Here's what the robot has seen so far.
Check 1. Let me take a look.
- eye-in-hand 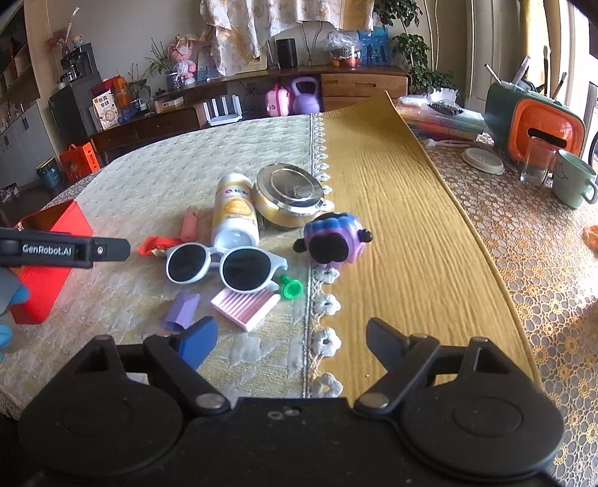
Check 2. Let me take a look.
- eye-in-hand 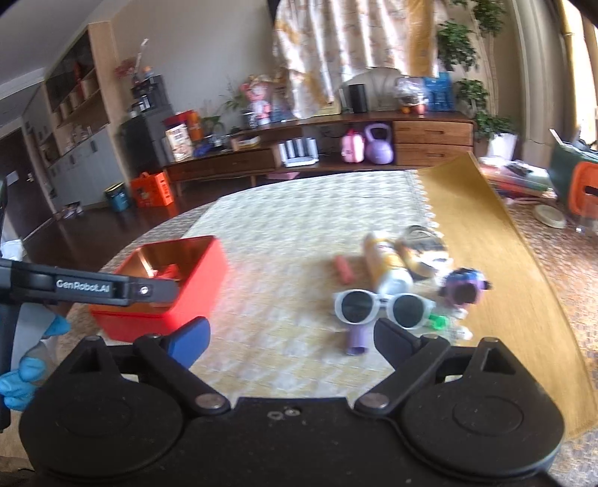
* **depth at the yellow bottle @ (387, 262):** 32.7 centimeters
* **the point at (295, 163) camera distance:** 193.4 centimeters
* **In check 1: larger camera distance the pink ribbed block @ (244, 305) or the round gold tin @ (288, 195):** the round gold tin
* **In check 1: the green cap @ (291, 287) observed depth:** 22.8 centimeters
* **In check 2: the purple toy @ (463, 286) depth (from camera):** 26.7 centimeters
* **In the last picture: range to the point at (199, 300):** 36.1 centimeters
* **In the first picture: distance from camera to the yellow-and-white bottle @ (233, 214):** 24.8 centimeters
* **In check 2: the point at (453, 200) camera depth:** 51.2 centimeters
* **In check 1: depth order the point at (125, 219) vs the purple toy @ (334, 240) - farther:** the point at (125, 219)
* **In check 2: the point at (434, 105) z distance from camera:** 151.5 centimeters
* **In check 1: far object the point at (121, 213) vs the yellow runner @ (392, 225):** the point at (121, 213)
